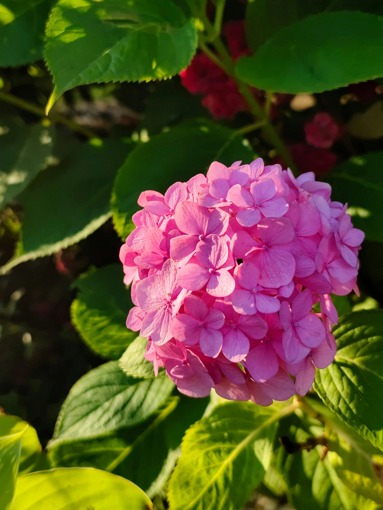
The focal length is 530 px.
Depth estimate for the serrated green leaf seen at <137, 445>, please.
367mm or so.
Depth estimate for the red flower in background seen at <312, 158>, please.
411mm or so.
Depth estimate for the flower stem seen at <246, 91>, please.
369mm or so.
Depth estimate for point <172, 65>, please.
298mm or so.
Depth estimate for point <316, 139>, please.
405mm or so.
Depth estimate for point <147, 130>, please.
439mm or so.
